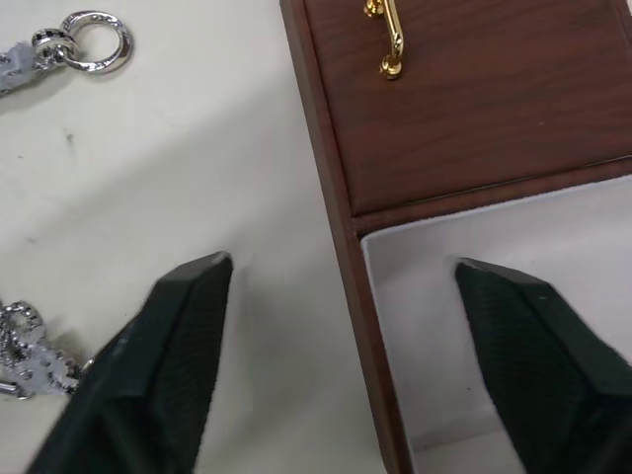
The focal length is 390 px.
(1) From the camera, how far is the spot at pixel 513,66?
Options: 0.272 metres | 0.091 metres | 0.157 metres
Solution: 0.091 metres
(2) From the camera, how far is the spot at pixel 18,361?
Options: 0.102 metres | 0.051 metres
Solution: 0.102 metres
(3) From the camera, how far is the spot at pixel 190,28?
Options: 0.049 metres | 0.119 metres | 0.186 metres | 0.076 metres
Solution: 0.119 metres
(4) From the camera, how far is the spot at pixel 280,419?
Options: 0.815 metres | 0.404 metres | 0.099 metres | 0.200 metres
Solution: 0.099 metres
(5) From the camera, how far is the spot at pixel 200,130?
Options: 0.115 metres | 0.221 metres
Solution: 0.115 metres
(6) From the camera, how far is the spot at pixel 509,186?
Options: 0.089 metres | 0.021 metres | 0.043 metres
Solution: 0.089 metres
